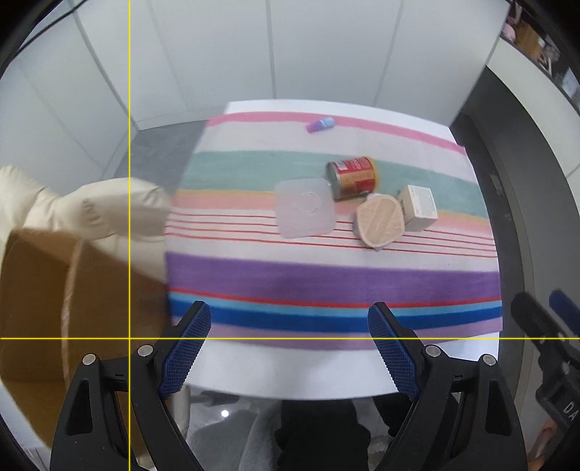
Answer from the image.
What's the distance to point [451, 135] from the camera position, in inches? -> Around 15.4 in
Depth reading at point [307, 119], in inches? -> Around 15.3 in
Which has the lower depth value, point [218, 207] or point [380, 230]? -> Point [380, 230]
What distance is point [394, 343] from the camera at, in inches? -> Around 3.2 in
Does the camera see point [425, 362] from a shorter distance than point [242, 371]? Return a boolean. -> True
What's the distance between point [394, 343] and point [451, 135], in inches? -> Around 22.3 in
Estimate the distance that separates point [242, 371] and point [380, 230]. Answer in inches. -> Around 10.0 in
